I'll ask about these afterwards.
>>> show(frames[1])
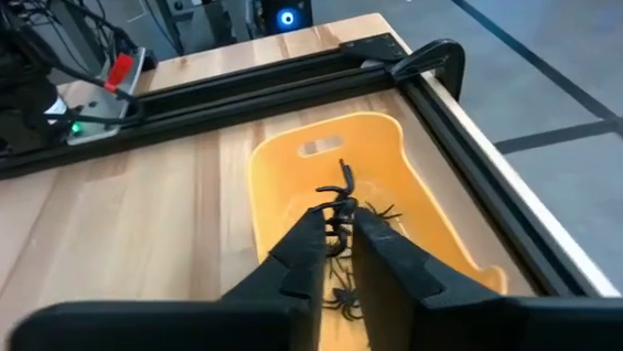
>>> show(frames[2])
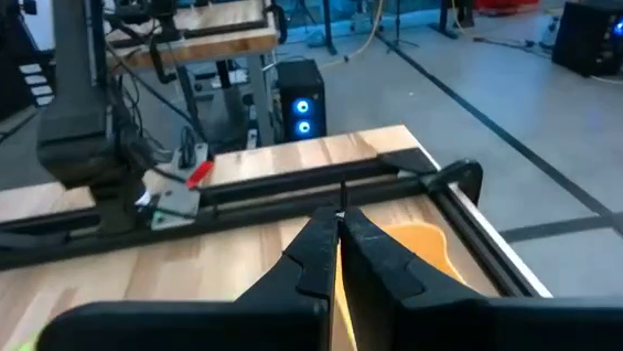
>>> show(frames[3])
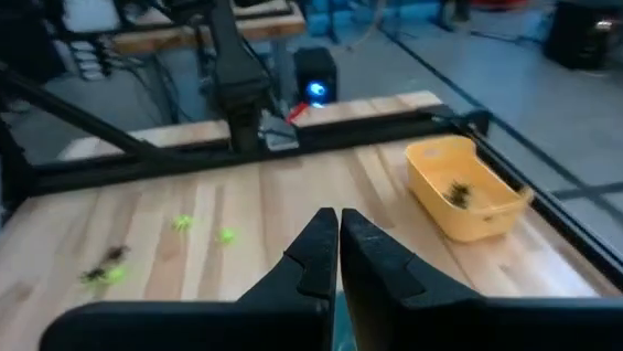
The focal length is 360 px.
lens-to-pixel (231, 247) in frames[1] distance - 0.259 meters.
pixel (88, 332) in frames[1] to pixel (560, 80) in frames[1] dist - 2.055 meters.
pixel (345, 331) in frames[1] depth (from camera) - 0.201 meters.
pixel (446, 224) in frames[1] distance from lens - 0.203 meters.
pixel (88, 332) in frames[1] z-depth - 0.036 meters.
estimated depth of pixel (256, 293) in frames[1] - 0.061 meters.
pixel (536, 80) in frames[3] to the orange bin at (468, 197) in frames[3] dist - 2.920 meters.
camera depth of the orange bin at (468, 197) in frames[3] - 0.487 meters.
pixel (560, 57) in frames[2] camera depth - 2.872 meters.
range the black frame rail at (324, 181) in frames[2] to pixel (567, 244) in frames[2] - 1.389 meters.
